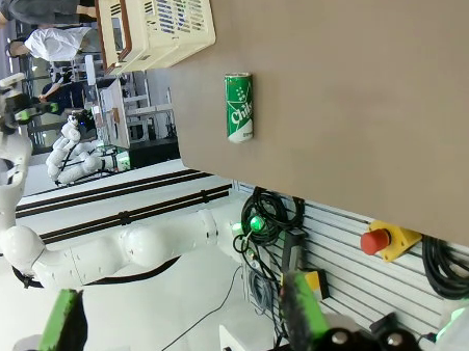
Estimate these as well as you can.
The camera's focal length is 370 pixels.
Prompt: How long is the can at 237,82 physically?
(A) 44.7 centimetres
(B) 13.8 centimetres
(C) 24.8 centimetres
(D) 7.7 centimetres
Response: (B)

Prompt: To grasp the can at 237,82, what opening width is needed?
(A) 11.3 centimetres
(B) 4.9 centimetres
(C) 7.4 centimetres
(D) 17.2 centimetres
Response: (B)

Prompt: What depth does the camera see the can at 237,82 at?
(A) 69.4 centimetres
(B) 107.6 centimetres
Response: (A)

